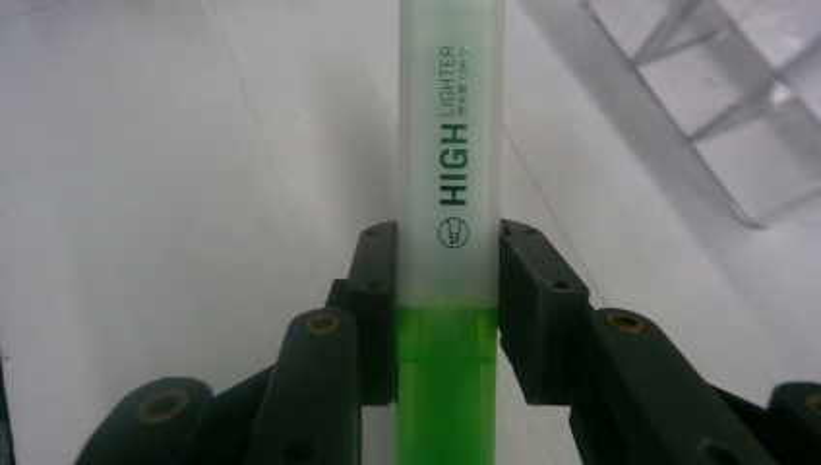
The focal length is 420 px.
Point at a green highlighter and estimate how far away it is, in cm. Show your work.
Pixel: (448, 28)
Edges: (399, 231), (495, 233)
Span in the image = sqrt((495 - 399)**2 + (233 - 231)**2) = 96 px
True span ~ 1.9 cm
Depth = focal length * true span / span in the image = 420 * 1.9 / 96 = 8.3 cm
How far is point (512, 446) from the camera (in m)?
0.137
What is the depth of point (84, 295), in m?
0.149
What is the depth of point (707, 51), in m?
0.184
